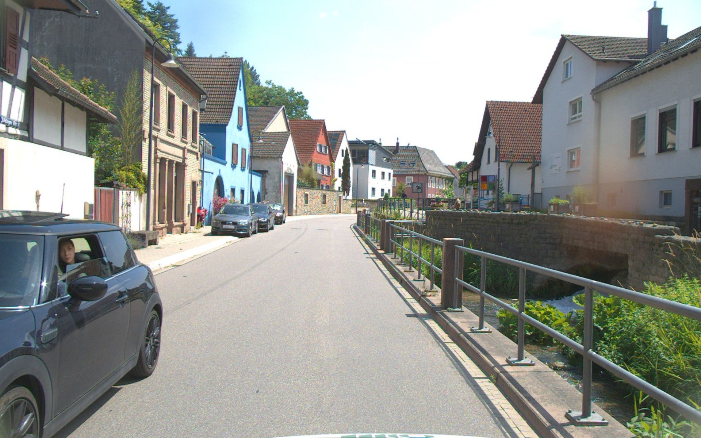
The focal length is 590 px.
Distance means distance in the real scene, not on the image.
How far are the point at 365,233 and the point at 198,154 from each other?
992 centimetres

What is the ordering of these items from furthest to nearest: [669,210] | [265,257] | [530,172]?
[530,172]
[669,210]
[265,257]

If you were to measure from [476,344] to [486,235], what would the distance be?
11.4 metres

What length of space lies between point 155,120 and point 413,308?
56.6 feet

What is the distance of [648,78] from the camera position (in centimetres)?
2638

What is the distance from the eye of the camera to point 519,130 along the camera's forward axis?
4788 centimetres

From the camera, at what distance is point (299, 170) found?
7022 cm

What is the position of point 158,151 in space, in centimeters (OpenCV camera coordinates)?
(-786, -243, 2345)

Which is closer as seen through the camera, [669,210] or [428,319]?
[428,319]

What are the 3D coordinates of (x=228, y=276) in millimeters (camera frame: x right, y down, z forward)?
(-2965, 1340, 13678)

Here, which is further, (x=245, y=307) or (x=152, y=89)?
(x=152, y=89)

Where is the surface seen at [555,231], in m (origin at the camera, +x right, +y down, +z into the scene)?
(5.38, 0.42, 15.91)

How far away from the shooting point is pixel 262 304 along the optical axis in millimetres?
10080

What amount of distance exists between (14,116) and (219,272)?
5.39 m

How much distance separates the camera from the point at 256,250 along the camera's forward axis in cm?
2131

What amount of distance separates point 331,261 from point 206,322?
10205 millimetres

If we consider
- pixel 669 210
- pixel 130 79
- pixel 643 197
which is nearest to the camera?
pixel 130 79

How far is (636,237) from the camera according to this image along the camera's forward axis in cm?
1211

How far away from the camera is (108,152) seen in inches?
791

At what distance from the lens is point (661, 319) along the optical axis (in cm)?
735

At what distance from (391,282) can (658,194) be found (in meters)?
16.7

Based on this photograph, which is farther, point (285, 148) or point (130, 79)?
point (285, 148)

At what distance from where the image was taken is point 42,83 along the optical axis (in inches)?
481
